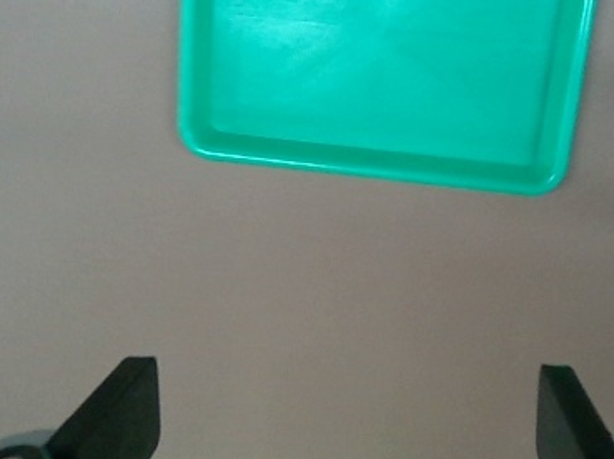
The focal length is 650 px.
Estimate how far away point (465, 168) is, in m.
0.571
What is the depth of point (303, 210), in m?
0.599
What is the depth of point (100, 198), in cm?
60.7
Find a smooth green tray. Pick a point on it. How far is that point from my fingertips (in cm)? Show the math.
Where the fingertips would meet: at (349, 402), depth ≈ 16.4 cm
Smooth green tray: at (386, 22), depth ≈ 55.3 cm
Ahead = object depth - fingertip depth = 55.3 - 16.4 = 38.9 cm
Right of the fingertips ≈ 0.8 cm
Down from the fingertips ≈ -17.9 cm
Distance = √(ahead² + right² + down²) = √(38.9² + 0.8² + (-17.9)²) = 42.8 cm
